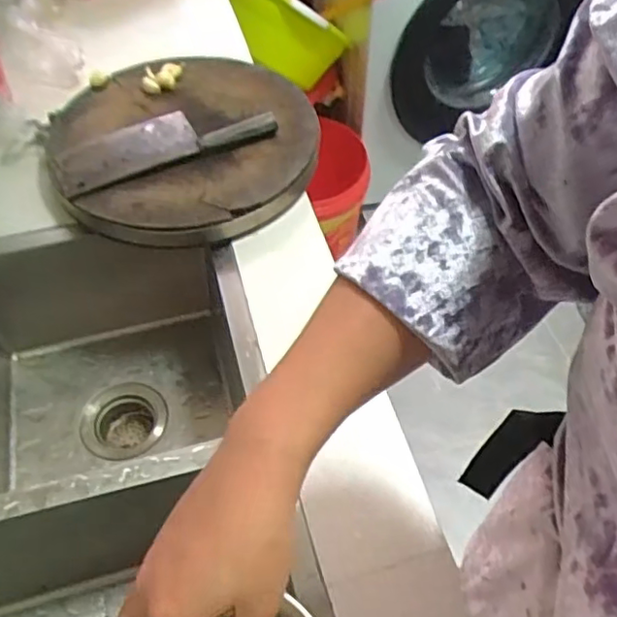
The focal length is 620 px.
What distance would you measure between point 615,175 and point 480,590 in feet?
1.031

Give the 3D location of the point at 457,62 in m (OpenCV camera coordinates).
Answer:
(0.369, -0.609, 1.533)

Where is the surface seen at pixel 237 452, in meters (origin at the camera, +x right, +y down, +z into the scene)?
(-0.035, 0.070, 0.302)

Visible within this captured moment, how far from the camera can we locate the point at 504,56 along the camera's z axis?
1.702 meters

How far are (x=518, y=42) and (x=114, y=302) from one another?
1378mm

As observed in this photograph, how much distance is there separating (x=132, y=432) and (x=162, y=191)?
13.16 inches

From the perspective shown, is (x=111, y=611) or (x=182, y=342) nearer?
(x=111, y=611)

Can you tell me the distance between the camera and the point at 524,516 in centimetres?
40.5

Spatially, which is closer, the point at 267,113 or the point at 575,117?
the point at 575,117

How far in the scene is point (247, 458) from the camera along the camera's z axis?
0.299 meters

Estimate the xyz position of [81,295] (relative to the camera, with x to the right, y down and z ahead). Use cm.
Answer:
(-29.8, -1.7, 81.5)

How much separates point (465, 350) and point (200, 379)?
544 millimetres

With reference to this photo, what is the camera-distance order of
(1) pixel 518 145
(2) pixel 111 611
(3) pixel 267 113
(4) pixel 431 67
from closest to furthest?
1. (1) pixel 518 145
2. (2) pixel 111 611
3. (3) pixel 267 113
4. (4) pixel 431 67

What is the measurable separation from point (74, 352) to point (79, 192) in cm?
24.3

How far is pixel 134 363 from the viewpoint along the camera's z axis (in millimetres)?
844

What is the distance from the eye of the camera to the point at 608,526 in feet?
0.917

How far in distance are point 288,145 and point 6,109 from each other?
366 mm

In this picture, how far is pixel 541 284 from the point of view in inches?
13.64

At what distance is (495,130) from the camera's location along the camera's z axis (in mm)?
314

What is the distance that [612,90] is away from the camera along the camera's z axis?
265 mm

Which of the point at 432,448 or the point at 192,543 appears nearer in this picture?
the point at 192,543

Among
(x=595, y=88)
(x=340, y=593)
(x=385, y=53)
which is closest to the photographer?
(x=595, y=88)

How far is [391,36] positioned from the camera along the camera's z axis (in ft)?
4.213
